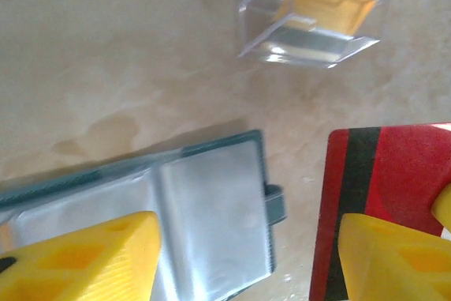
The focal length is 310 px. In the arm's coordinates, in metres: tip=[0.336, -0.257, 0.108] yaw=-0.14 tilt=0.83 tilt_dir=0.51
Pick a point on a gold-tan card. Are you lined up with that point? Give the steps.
Gold-tan card: pixel (327, 1)
Going straight down, the gripper lands at: (141, 183)
Offset right in the picture ~ 0.111 m
Offset up in the picture ~ 0.111 m
Picture right, in the arm's axes = (cos(yaw), sin(yaw)) = (cos(-0.14), sin(-0.14)) = (0.990, -0.140)
Picture up, in the arm's axes = (-sin(yaw), cos(yaw)) = (0.140, 0.990)
Move = offset right * picture right + offset up * picture up = 0.111 * (0.990, -0.140) + 0.111 * (0.140, 0.990) = (0.125, 0.094) m
Target = tip + move = (0.336, -0.257) + (0.125, 0.094) = (0.461, -0.163) m
Length of the move = sqrt(0.125**2 + 0.094**2) = 0.156 m
Lined up (within 0.02 m)? 0.156 >= 0.02, so no
